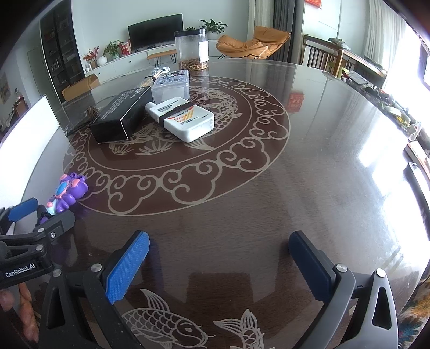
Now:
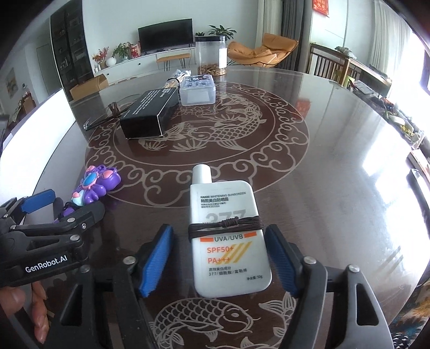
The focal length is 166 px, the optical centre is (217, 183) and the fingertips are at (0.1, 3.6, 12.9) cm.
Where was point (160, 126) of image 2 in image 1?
[125, 130]
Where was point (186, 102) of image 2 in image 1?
[160, 100]
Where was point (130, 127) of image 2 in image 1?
[99, 132]
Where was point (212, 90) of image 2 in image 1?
[185, 86]
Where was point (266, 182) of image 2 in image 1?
[230, 185]
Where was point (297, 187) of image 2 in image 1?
[268, 190]
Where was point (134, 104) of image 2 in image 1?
[106, 107]
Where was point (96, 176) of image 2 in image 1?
[66, 185]
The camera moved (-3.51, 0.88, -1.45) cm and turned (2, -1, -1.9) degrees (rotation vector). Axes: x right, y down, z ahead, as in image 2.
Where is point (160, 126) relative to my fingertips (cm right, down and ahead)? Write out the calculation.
Same point in image 1: (125, 130)
Lens distortion: too large to triangulate
Depth ≈ 20.1 cm
Right of the camera ≈ -7.5 cm
Down from the camera ≈ -7.5 cm
From the fingertips = (right, down, depth) - fingertips = (-7.5, -7.5, 20.1) - (0.1, 3.6, 12.9) = (-7.6, -11.1, 7.2) cm
Is that point where the fingertips would close? no
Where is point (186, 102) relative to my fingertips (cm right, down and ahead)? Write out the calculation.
Same point in image 1: (160, 100)
Lens distortion: too large to triangulate
Depth ≈ 26.8 cm
Right of the camera ≈ -5.5 cm
Down from the camera ≈ -14.6 cm
From the fingertips = (right, down, depth) - fingertips = (-5.5, -14.6, 26.8) - (0.1, 3.6, 12.9) = (-5.6, -18.2, 13.9) cm
Is that point where the fingertips would close? no
